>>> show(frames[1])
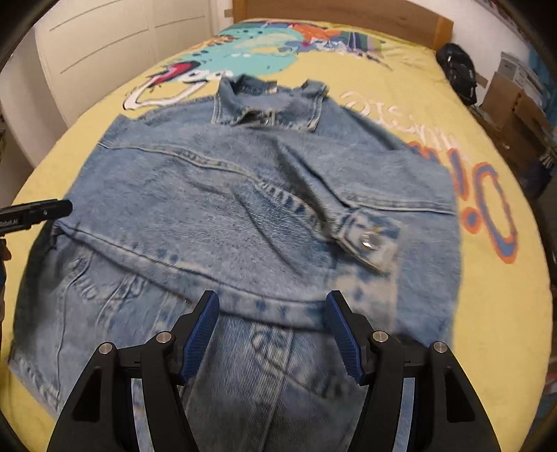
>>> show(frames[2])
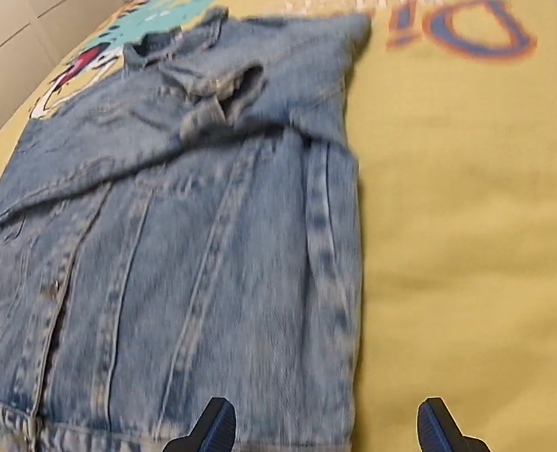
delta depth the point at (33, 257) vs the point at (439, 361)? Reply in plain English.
The front-to-back separation from the point at (439, 361) back to the point at (33, 257) is 14.8 centimeters.

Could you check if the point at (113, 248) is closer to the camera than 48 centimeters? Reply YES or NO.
YES

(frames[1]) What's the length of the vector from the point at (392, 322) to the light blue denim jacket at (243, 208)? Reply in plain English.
The point at (392, 322) and the light blue denim jacket at (243, 208) sit about 14.7 centimeters from each other.

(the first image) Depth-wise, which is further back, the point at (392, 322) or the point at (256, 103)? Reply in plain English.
Between the point at (392, 322) and the point at (256, 103), the more distant from the lens is the point at (256, 103).

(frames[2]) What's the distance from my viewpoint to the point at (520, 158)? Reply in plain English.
Relative to the camera, the point at (520, 158) sits at a depth of 19.2 centimeters.

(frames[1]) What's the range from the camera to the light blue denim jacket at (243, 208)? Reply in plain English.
The photo places the light blue denim jacket at (243, 208) at a depth of 17.9 centimeters.

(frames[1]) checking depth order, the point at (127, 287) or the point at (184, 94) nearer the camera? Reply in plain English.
Of the point at (127, 287) and the point at (184, 94), the shallower in depth is the point at (127, 287).

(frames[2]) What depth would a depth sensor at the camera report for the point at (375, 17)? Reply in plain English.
The camera is separated from the point at (375, 17) by 39.1 centimeters.

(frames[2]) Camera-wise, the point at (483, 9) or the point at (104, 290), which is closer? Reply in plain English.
The nearer to the camera, of the point at (483, 9) and the point at (104, 290), is the point at (104, 290).

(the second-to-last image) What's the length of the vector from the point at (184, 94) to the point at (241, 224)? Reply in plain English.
The Euclidean distance from the point at (184, 94) to the point at (241, 224) measures 35.0 centimeters.

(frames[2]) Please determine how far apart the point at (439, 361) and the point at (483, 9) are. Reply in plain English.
The straight-line distance between the point at (439, 361) and the point at (483, 9) is 46.7 centimeters.

